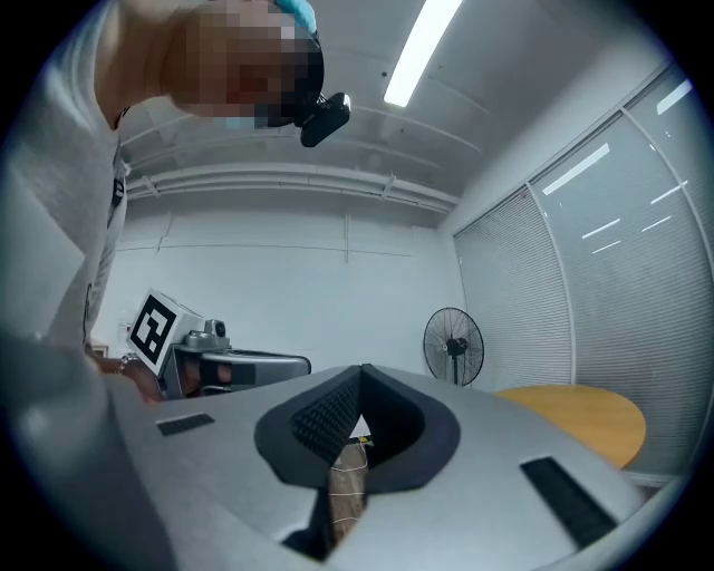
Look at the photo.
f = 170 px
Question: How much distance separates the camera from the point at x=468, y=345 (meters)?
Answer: 1.502 meters.

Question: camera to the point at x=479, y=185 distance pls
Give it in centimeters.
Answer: 161.3 centimeters.

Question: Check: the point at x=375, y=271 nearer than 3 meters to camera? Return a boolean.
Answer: True

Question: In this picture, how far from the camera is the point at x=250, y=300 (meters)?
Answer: 1.742 meters.

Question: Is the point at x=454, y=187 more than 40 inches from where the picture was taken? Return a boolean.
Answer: True

